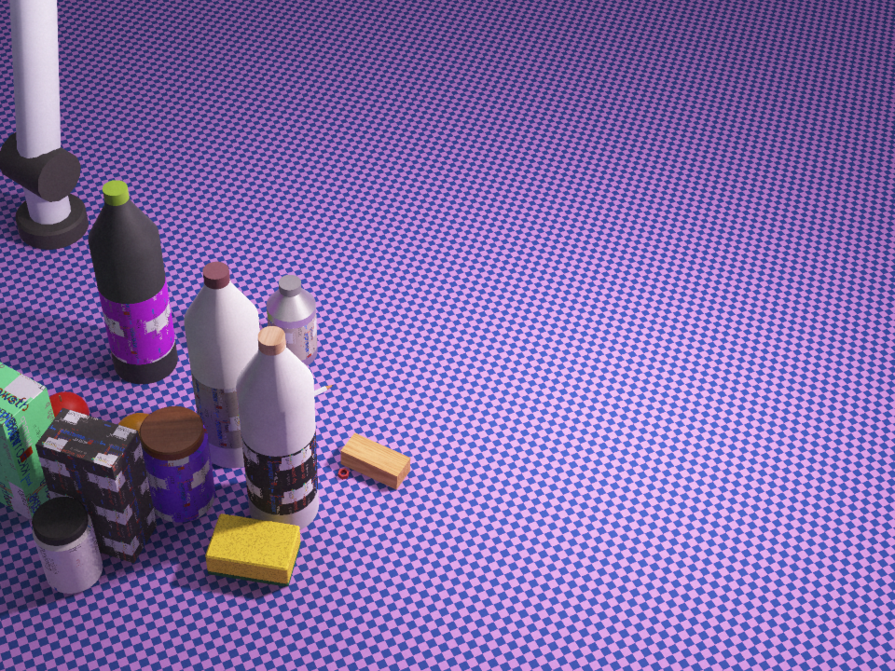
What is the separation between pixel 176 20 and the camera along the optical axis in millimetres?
2373

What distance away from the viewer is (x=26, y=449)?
1.508 metres

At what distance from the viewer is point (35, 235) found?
1.902 m

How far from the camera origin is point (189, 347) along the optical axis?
1.519m

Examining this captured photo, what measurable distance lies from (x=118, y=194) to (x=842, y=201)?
1185mm

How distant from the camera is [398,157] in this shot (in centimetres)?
212.3

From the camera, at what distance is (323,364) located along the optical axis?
1.790 metres

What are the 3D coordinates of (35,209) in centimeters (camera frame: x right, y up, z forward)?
(-61.2, 18.8, 189.5)

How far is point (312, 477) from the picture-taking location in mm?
1548

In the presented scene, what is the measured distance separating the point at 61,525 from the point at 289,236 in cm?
67.2

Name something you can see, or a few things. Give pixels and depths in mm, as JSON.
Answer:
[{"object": "sponge", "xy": [253, 550], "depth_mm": 1524}, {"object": "box", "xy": [101, 479], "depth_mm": 1437}]

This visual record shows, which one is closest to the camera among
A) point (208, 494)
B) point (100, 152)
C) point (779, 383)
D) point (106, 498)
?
point (106, 498)

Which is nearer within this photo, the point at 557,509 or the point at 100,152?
the point at 557,509

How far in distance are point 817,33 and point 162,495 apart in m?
1.591

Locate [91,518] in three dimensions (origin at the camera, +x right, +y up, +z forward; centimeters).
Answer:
(-42.0, -21.6, 150.5)

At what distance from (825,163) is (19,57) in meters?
1.303

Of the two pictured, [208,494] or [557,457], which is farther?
[557,457]

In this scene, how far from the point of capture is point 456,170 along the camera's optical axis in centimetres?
210.6
